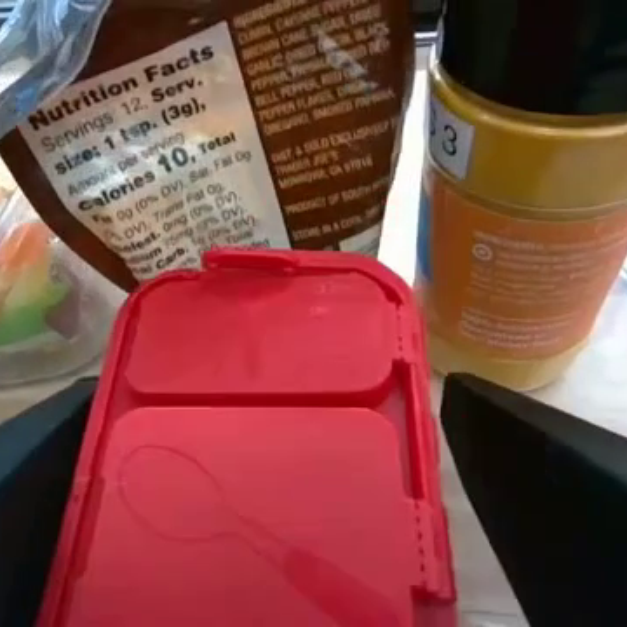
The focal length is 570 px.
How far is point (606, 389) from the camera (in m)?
0.150
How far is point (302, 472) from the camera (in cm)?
6.8
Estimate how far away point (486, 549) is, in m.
0.131
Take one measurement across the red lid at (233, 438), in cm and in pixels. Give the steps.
True span ≈ 4.5 cm
Edge pixels: (86, 438), (436, 438)
Span in pixels = 436 − 86 = 350 px
